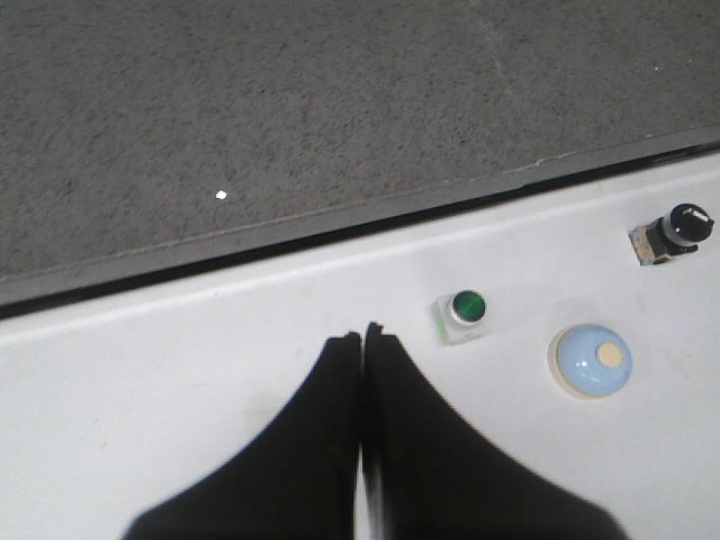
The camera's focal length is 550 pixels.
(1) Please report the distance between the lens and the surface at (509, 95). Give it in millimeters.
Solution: About 446 millimeters.
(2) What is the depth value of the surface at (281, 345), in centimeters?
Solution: About 45.9 centimeters.
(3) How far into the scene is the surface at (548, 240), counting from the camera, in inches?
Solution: About 19.9 inches.
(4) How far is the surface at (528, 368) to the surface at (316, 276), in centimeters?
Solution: About 19.5 centimeters.
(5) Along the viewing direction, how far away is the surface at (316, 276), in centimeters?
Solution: About 48.3 centimeters.
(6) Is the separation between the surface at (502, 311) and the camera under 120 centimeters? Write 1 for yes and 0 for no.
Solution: 1
